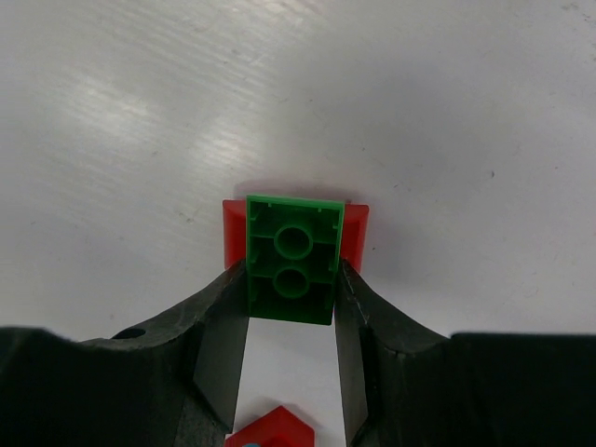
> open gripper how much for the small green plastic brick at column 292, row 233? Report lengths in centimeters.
I'd estimate 3.3 centimeters.
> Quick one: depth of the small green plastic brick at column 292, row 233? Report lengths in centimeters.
It's roughly 13.4 centimeters from the lens.
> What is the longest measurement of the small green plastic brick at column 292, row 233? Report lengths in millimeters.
My estimate is 46 millimeters.
